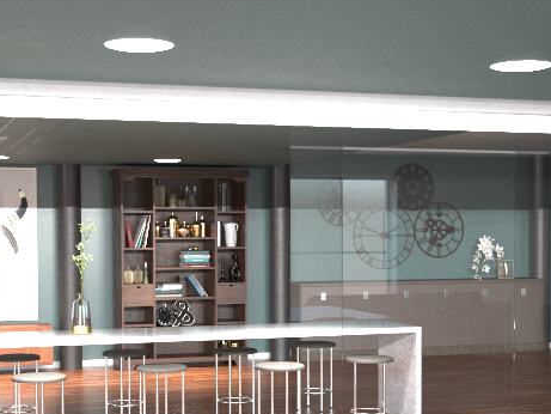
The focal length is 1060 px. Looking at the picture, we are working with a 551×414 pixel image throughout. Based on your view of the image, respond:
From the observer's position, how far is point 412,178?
544 centimetres

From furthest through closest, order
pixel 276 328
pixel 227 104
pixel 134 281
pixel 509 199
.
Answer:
1. pixel 134 281
2. pixel 276 328
3. pixel 509 199
4. pixel 227 104

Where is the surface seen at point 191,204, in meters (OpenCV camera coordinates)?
(-0.85, -0.03, 10.76)

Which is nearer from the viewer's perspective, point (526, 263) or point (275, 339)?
point (526, 263)

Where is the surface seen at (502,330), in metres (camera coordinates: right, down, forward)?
(1.20, 0.66, 5.60)

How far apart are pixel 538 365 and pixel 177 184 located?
233 inches

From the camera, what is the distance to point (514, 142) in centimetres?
564

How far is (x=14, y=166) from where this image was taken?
412 inches

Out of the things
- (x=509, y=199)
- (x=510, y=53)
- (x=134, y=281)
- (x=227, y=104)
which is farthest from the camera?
(x=134, y=281)

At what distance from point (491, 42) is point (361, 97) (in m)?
1.44

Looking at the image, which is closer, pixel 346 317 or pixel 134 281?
pixel 346 317

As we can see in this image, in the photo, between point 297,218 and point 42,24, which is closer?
point 42,24

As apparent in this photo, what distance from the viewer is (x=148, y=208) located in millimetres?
10604

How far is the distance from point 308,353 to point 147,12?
7.93 feet

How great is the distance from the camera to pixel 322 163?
5.28m

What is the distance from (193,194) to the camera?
10.8 meters

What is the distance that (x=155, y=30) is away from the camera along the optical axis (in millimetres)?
3580

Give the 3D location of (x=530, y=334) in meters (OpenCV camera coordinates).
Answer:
(1.36, 0.68, 5.65)

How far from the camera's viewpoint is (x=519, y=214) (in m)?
5.64

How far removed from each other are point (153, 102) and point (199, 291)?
585cm

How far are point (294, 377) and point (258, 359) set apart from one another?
6.07m

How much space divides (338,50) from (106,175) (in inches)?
278

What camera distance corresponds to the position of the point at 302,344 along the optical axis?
5.22 metres
